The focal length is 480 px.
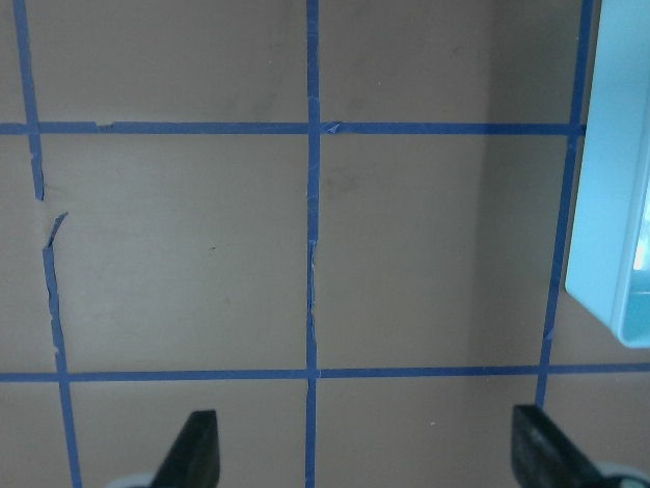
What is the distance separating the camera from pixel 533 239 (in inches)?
18.26

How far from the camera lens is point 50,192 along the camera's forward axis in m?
0.435

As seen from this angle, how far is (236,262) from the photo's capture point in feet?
1.503

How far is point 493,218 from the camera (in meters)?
0.457

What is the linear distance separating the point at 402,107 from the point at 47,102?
0.309m

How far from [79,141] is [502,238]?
39.7 centimetres

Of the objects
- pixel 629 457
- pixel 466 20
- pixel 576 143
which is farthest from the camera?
pixel 629 457

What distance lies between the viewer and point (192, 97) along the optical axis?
1.380 feet

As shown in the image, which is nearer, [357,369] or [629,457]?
[357,369]

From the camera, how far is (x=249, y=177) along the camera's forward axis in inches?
17.29

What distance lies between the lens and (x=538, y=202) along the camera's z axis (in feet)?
1.493

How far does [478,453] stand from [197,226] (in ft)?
1.241

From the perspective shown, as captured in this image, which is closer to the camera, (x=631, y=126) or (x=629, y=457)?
(x=631, y=126)

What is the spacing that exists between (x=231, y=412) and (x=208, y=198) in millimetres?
221

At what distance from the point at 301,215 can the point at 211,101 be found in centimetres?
12.8

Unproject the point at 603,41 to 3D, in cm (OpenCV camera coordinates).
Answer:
(24.0, -17.5, 41.2)

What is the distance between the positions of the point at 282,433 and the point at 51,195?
12.71 inches

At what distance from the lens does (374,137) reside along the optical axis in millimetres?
435

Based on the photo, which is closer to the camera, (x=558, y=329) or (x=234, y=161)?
(x=234, y=161)

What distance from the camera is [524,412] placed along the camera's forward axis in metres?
0.139

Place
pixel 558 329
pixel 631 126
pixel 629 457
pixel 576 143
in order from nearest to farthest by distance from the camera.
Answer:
pixel 631 126, pixel 576 143, pixel 558 329, pixel 629 457

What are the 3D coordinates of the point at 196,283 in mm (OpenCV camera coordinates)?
(-122, 38, 462)

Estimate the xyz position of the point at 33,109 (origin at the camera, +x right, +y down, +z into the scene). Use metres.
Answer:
(-0.253, -0.117, 0.418)
